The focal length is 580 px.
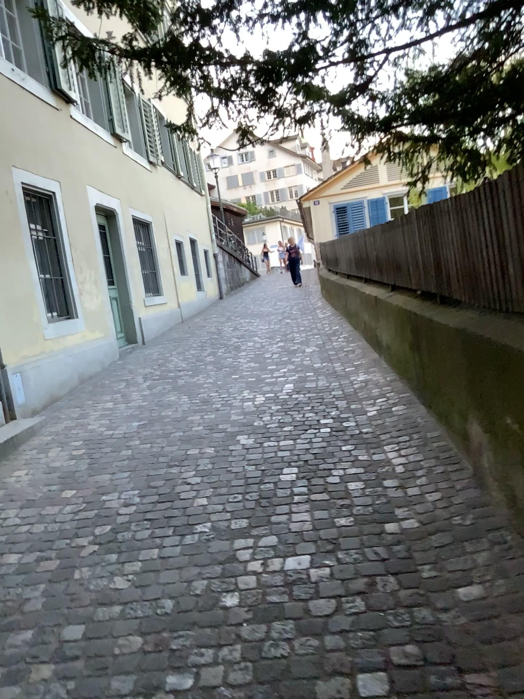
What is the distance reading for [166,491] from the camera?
3340mm

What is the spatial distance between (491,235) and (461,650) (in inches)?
68.3

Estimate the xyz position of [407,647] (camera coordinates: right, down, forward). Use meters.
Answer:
(0.47, 0.98, 1.88)

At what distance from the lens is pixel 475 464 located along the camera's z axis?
9.39 feet

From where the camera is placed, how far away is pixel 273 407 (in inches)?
190

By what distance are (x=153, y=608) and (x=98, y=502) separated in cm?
117

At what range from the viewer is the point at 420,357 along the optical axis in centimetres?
405

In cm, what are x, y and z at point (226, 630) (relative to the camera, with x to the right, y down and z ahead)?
(-12, 102, 206)

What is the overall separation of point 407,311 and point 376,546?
85.4 inches

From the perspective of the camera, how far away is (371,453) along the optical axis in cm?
352

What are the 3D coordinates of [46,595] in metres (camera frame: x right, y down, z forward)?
(-0.89, 1.05, 2.41)

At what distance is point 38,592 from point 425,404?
272cm

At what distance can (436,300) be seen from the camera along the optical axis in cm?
380

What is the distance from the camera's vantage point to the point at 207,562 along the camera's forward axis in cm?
254

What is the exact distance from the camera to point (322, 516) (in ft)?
9.30

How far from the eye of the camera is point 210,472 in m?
3.56

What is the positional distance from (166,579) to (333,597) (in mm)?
718

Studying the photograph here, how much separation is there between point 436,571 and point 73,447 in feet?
9.57
